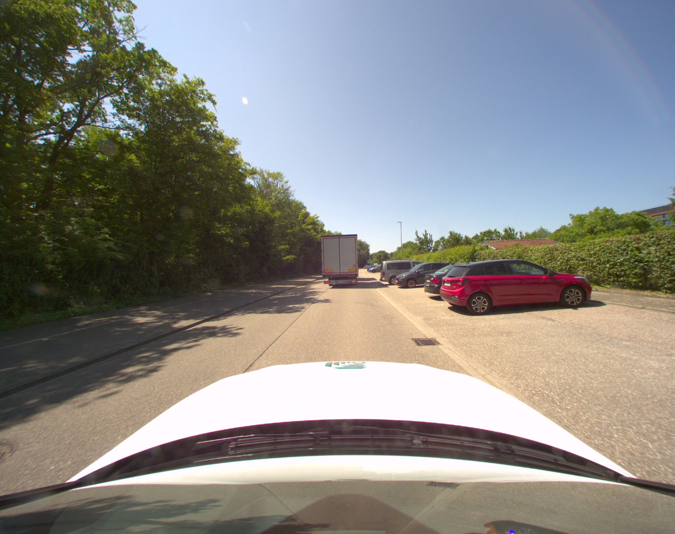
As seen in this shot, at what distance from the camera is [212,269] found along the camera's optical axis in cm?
1939

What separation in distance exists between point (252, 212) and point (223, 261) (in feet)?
15.3

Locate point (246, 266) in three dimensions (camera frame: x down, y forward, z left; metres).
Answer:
(0.08, 28.32, 10.70)

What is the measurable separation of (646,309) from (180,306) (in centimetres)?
1469

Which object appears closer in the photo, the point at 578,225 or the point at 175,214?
the point at 175,214

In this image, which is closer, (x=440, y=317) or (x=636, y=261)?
(x=440, y=317)

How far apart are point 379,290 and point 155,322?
1156 centimetres

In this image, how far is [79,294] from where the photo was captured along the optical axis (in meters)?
10.4

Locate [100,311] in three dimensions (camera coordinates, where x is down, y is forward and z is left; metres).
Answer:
(1.62, 8.89, 8.52)

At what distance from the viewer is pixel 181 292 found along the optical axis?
46.9 feet

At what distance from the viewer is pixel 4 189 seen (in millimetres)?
8129

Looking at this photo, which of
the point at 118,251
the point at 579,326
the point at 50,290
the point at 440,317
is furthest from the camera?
the point at 118,251

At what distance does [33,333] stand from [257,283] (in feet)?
60.9

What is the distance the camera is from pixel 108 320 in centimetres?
775

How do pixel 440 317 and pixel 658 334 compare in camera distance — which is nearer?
pixel 658 334

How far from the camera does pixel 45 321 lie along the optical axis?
7409 mm

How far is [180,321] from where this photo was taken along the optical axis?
7.75 m

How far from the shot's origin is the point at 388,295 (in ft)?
41.8

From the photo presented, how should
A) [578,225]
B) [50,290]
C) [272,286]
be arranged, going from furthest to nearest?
[578,225] → [272,286] → [50,290]

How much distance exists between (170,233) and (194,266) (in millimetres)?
3247

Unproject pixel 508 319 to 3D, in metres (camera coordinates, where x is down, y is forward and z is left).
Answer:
(1.30, 6.19, -4.08)

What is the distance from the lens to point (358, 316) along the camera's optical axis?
7.62 metres

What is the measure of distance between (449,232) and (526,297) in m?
20.8
